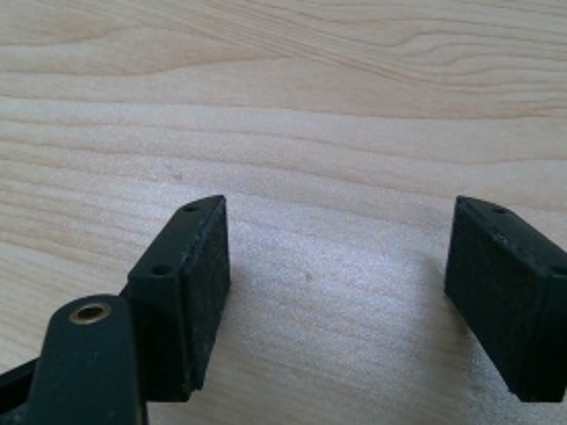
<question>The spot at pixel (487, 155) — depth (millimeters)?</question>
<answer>128</answer>
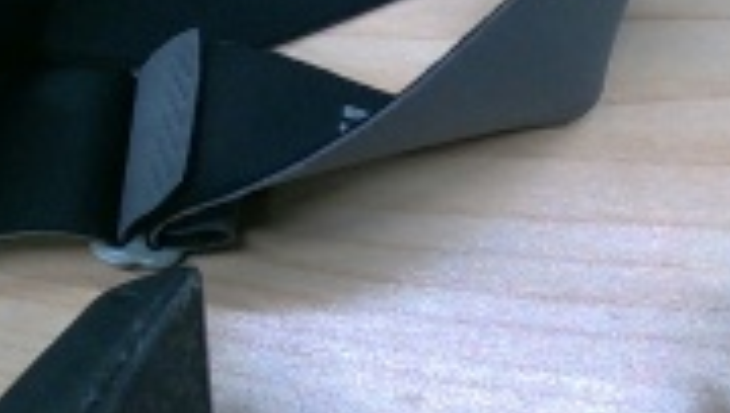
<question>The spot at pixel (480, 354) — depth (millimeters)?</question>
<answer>112</answer>
